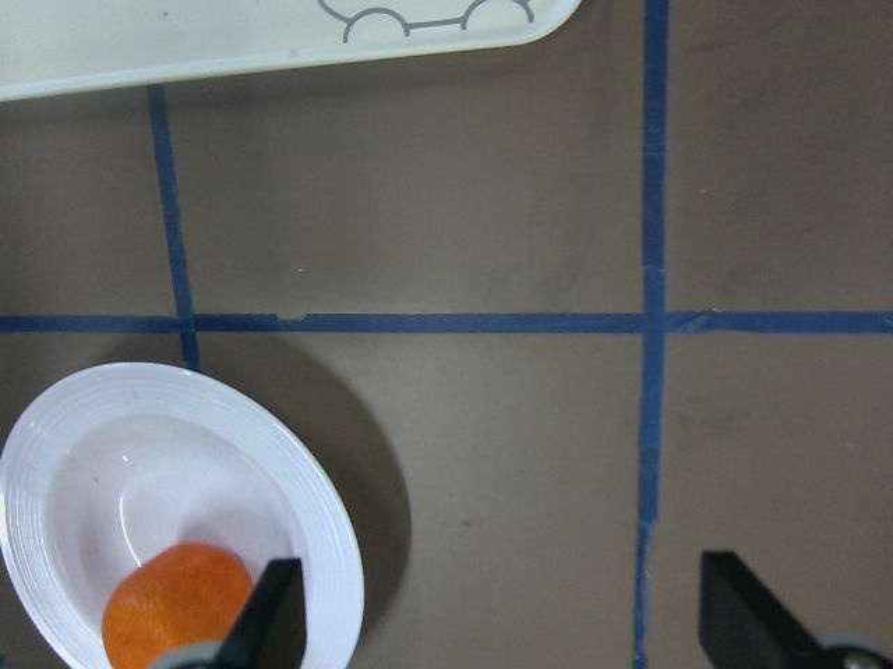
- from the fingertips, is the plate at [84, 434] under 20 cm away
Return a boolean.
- false
